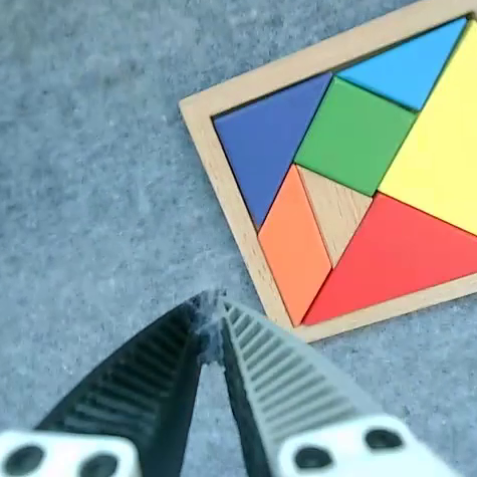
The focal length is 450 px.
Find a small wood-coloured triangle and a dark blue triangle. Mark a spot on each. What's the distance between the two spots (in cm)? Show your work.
Small wood-coloured triangle: at (336, 210), depth: about 18.3 cm
Dark blue triangle: at (266, 136), depth: about 17.4 cm
Offset in the image plane: about 4.0 cm
Depth offset = 18.3 - 17.4 = 0.9 cm
Distance = sqrt(offset in the image plane^2 + depth offset^2) = sqrt(4.0^2 + 0.9^2) = 4.1 cm
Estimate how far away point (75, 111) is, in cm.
18.1
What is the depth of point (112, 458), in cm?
7.2
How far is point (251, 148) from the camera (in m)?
0.176
